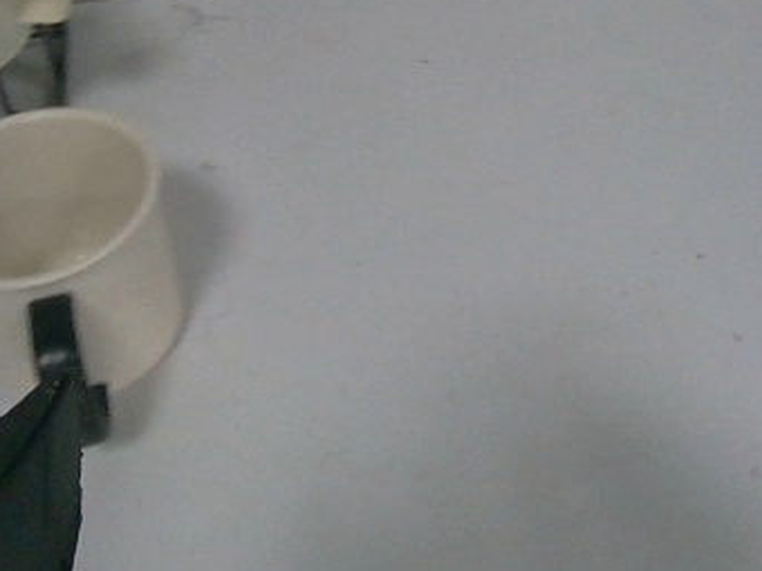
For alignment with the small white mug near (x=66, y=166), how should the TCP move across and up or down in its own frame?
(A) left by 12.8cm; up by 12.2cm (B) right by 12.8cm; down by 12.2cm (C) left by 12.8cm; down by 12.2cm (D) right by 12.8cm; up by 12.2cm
C
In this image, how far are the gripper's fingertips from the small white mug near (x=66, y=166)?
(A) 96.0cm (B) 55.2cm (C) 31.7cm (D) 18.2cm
C
